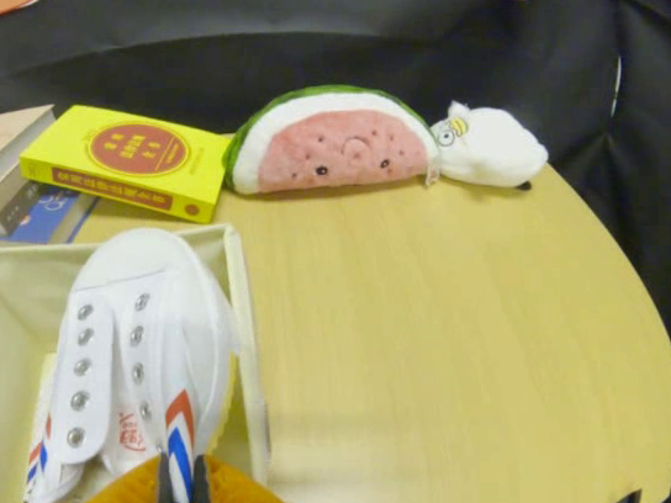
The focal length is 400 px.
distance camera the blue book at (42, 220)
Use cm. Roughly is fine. Approximately 39 centimetres.
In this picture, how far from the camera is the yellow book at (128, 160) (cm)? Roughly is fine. Approximately 44 centimetres.
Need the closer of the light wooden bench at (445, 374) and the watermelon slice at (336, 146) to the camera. The light wooden bench.
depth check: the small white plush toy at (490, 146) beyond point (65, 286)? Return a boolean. True
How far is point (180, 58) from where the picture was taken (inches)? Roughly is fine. Approximately 24 inches.
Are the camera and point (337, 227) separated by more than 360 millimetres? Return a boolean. True
